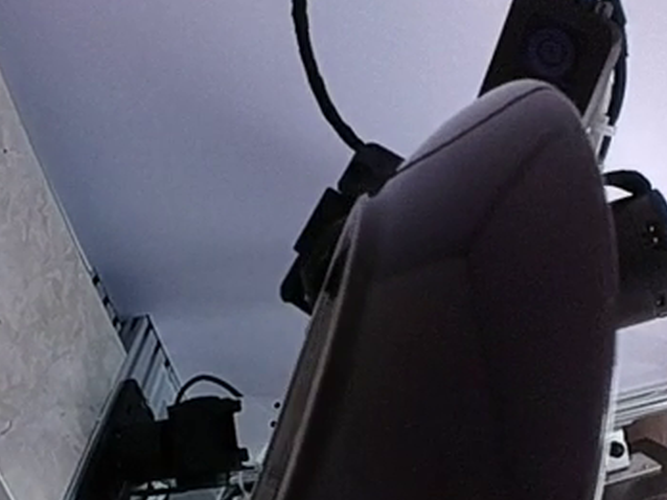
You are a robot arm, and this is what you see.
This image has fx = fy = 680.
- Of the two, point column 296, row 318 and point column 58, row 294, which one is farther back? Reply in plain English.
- The more distant is point column 296, row 318.
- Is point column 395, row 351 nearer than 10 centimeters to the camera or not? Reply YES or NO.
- YES
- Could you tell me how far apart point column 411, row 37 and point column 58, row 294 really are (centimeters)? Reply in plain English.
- It's about 44.4 centimeters.
